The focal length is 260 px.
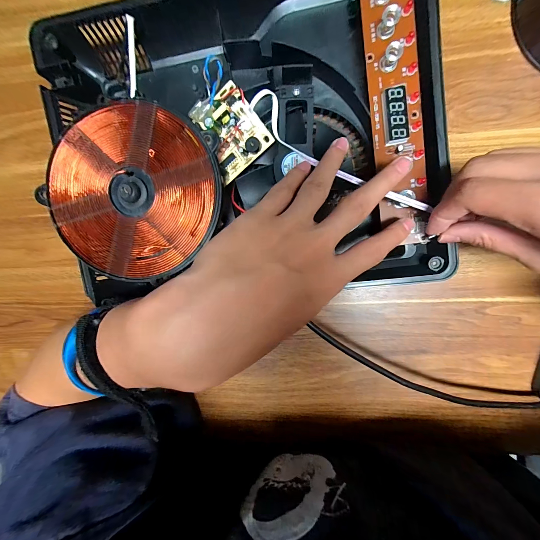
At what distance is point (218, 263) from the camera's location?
5.35 inches

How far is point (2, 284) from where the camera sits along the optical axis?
31.1 centimetres

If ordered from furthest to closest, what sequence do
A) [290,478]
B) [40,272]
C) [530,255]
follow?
1. [40,272]
2. [290,478]
3. [530,255]

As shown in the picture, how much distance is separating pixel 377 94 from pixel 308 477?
0.328m

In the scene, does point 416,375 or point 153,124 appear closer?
point 153,124

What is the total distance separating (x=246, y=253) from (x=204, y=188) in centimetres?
11.8

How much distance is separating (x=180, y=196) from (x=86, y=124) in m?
0.104

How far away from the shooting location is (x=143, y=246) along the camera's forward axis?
24.4 centimetres

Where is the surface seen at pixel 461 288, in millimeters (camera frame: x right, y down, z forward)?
(199, 19, 274)

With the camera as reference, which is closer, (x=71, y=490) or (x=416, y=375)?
(x=71, y=490)

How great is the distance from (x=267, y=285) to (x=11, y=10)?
435 mm

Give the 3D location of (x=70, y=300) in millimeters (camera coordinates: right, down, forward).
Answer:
(-242, 37, 320)

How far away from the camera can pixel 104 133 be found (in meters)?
0.234

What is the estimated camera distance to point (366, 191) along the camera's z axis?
0.601 ft

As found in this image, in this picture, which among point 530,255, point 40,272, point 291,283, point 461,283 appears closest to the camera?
point 291,283

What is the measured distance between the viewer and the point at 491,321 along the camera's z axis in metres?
0.275

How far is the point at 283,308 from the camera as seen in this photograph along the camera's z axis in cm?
14.4

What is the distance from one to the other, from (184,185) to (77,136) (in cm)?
10.4

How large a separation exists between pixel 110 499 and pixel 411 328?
11.78 inches

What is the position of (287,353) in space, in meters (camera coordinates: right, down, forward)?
(0.020, 0.096, 0.303)

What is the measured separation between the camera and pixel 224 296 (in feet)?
0.422

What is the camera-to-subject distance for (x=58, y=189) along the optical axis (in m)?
0.238
